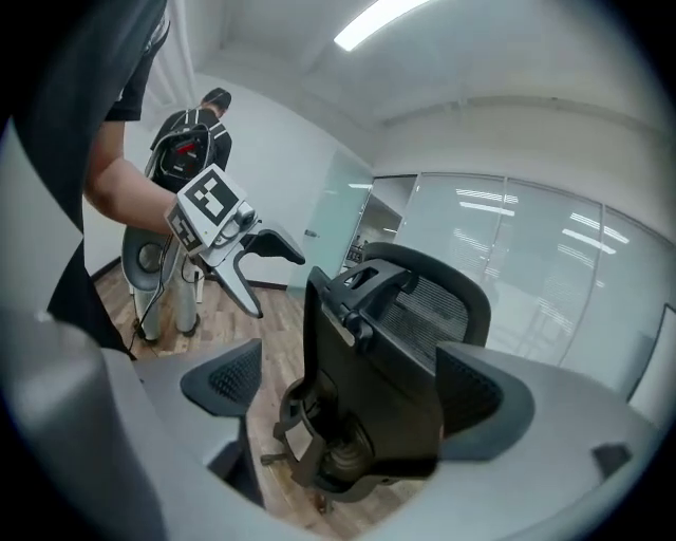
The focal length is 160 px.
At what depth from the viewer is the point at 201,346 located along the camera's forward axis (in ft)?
2.913

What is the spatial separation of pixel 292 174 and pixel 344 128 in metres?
1.203

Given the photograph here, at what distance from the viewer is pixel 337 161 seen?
2174mm

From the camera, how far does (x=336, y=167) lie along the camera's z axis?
2196 millimetres

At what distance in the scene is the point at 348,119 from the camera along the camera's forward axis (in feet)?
6.633

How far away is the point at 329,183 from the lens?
7.303 feet

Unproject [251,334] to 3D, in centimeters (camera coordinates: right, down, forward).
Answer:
(-79.1, 60.8, 127.8)

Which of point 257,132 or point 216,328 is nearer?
point 216,328

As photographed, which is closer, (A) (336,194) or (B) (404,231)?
(B) (404,231)

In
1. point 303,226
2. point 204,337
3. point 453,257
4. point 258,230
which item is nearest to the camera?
point 258,230

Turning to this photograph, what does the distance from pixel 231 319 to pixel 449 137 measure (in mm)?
3319

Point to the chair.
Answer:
(380,369)

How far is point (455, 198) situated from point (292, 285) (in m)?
2.477

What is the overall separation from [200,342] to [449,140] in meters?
3.391

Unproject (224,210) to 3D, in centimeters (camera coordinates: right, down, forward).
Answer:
(-12.9, -6.4, 15.1)

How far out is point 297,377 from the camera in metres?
1.052

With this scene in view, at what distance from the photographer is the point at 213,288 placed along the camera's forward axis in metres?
1.621

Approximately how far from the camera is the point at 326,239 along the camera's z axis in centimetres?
250.9
